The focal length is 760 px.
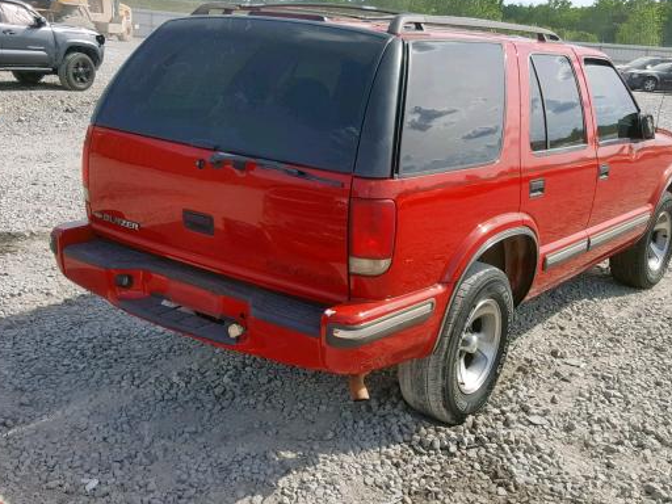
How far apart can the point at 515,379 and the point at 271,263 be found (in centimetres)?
184

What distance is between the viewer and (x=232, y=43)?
11.6 ft

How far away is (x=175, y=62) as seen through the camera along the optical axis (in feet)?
12.1

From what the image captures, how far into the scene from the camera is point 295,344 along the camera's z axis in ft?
10.1

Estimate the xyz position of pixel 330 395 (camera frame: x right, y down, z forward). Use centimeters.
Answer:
(-3, 76, 402)

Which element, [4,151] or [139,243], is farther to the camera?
[4,151]

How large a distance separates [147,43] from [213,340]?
5.29ft

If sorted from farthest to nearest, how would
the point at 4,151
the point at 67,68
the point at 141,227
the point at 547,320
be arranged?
the point at 67,68 > the point at 4,151 > the point at 547,320 > the point at 141,227

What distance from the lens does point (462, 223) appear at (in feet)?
11.2

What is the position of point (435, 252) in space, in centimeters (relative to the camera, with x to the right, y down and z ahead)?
(43, 0, 328)

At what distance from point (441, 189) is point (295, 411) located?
1394 mm

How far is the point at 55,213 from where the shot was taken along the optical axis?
6.98m

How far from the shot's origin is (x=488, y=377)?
390 cm

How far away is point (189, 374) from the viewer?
13.5ft

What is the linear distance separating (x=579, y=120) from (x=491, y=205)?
1.29 meters

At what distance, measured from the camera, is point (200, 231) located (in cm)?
344

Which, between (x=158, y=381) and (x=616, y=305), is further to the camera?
(x=616, y=305)

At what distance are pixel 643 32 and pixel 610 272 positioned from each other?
77.8 metres

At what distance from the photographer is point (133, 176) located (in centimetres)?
364

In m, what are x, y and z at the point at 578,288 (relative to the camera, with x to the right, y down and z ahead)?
(1.93, 0.29, 5.98)

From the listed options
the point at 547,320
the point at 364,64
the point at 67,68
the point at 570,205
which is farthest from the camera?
the point at 67,68

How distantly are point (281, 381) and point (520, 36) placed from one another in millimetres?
2519

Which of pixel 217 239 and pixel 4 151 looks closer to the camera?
pixel 217 239
